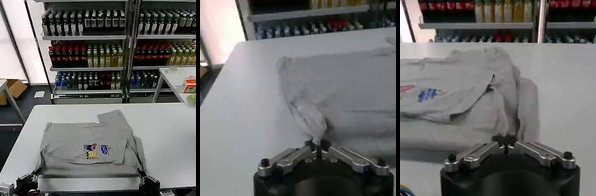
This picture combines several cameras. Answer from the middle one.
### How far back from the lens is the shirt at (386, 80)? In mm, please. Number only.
367

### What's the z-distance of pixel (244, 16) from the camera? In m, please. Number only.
1.228

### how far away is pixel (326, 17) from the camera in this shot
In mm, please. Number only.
1454

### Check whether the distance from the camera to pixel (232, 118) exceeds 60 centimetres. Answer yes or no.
No

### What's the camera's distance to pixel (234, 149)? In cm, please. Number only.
27.0

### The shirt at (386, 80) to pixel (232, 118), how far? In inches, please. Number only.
12.6

